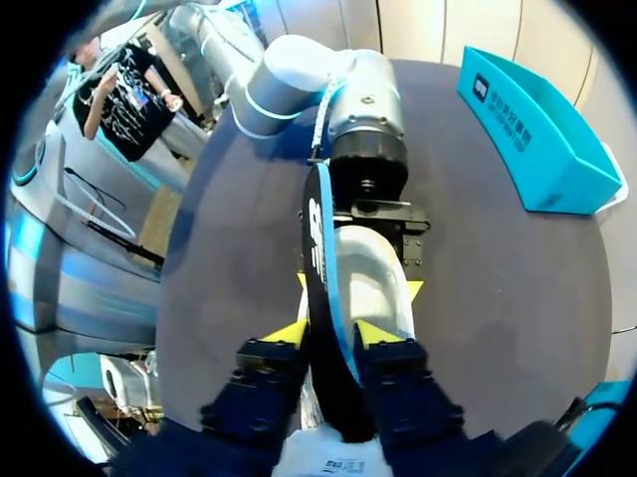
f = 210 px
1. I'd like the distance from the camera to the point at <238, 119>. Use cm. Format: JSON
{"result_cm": 26.2}
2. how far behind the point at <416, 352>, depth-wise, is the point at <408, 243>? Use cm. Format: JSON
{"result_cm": 12.4}
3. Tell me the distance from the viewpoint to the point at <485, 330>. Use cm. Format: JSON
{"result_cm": 18.9}
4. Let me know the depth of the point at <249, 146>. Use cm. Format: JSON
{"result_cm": 36.7}
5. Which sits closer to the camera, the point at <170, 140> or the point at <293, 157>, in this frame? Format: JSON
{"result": "point at <293, 157>"}
